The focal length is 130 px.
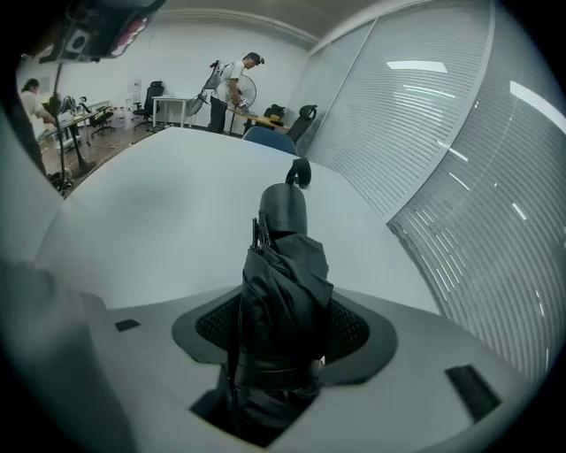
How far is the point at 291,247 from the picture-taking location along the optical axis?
0.318 feet

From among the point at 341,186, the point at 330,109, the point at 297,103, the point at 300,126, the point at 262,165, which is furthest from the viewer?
the point at 297,103

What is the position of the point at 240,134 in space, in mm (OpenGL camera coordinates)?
(-1035, 2115, -2716)

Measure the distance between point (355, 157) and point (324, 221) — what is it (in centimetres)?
60.5

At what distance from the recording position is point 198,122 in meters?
2.21

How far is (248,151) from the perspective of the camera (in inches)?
19.97

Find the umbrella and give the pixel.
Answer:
[281,291]

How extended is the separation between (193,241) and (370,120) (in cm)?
99.2

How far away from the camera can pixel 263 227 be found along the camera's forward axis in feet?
0.34

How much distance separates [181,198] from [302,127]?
51.12 inches

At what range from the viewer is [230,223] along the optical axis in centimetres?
24.5

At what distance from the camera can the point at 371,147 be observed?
59.1 cm

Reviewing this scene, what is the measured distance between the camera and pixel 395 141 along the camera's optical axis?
459 mm

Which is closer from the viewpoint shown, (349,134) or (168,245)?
(168,245)

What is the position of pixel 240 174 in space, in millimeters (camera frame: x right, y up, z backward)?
(-130, 149, -371)

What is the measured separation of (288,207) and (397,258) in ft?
1.54

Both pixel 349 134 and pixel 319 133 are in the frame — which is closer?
pixel 349 134

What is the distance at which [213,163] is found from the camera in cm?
36.5
